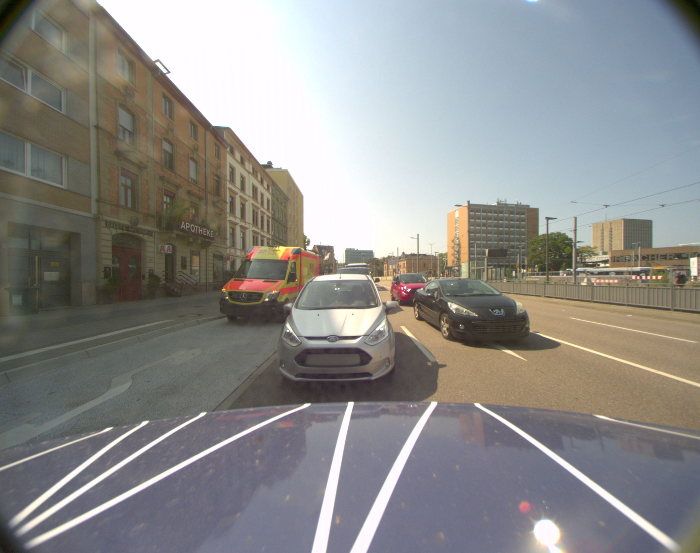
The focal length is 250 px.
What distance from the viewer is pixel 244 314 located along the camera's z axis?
23.5ft

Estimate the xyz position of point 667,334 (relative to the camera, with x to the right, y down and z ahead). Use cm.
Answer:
(872, 151, 678)

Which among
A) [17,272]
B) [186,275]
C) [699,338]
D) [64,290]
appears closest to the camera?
[699,338]

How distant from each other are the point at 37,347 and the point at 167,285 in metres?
13.4

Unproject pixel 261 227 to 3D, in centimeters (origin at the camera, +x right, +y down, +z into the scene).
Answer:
(-1276, -731, 3480)

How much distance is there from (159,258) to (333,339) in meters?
18.7

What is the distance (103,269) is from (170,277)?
542cm

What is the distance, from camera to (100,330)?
6880 mm

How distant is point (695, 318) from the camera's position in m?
7.83

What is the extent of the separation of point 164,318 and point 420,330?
29.9ft

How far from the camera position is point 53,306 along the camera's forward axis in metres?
11.4

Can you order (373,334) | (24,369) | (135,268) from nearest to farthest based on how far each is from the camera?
(373,334) < (24,369) < (135,268)

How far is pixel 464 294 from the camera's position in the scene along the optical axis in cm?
693

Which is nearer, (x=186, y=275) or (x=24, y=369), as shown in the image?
(x=24, y=369)

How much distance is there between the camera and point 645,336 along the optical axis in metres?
6.48

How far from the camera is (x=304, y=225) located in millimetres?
63725

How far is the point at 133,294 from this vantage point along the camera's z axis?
49.1ft

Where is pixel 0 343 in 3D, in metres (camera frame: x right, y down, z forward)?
(-8.18, 1.48, 5.73)

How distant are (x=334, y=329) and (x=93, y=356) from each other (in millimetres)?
4663

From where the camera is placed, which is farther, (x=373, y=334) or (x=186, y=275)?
(x=186, y=275)

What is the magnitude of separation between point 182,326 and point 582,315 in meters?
14.6

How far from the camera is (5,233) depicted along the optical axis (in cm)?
939

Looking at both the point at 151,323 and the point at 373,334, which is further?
the point at 151,323
